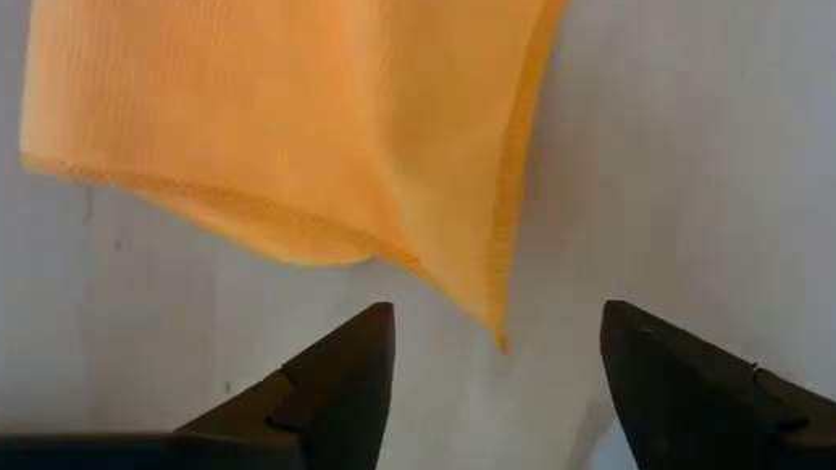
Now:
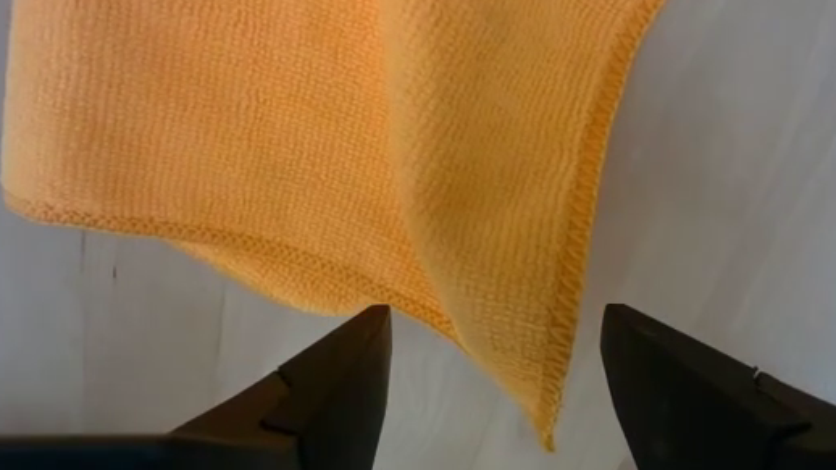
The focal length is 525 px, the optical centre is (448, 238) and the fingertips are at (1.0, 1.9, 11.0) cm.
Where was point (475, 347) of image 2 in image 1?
[438, 263]
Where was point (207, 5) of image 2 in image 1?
out of view
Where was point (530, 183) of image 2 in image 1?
[475, 121]
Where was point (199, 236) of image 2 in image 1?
[193, 191]
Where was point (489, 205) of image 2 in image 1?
[442, 144]
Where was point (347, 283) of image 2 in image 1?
[327, 232]
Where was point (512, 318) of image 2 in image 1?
[464, 237]
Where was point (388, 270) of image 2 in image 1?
[362, 216]
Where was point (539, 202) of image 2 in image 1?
[483, 137]
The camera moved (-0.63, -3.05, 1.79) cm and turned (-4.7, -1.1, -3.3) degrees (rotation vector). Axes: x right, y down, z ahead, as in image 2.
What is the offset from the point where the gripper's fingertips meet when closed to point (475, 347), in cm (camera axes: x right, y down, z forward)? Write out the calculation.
In image 1: (438, 263)
Lens distortion: small
Without the rotation = (438, 263) rotated by (4.7, 1.1, 3.3) degrees = (448, 220)
Shift in y = 220 − 347 = -127 px
Pixels from centre = 220 − 238 = -18 px
Depth = (focal length × move down − pixels from centre × move ahead) / shift = (525 × (-3.05) − (-18) × 1.79) / (-127) = (-1601.25 − (-32.22)) / (-127) = -1569.03 / (-127) = 12.4 cm
Right of the camera = (x − centre x) × depth / focal length = (475 − 448) × 12.4 / 525 = 0.6 cm
Down from the camera = (y − centre y) × depth / focal length = (347 − 238) × 12.4 / 525 = 2.6 cm
From the fingertips = (right, down, depth) − fingertips = (0.6, 2.6, 12.4) − (1.0, 1.9, 11.0) = (-0.4, 0.7, 1.4) cm
Between the fingers? maybe
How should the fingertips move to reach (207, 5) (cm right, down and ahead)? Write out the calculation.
In image 1: out of view, so can't triangulate
Depth by eye ≈ 12.0 cm
Right of the camera = (x − centre x) × depth / focal length = (207 − 448) × 12.0 / 525 = -5.5 cm
Down from the camera = (y − centre y) × depth / focal length = (5 − 238) × 12.0 / 525 = -5.3 cm
From the fingertips = (right, down, depth) − fingertips = (-5.5, -5.3, 12.0) − (1.0, 1.9, 11.0) = (-6.5, -7.2, 1.0) cm
Between the fingers? no
